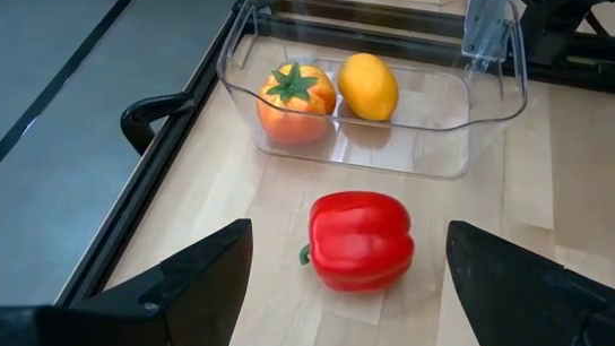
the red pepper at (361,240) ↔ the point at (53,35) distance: 220.4 cm.
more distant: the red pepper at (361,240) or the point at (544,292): The red pepper at (361,240).
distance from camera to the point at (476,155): 34.0 cm.
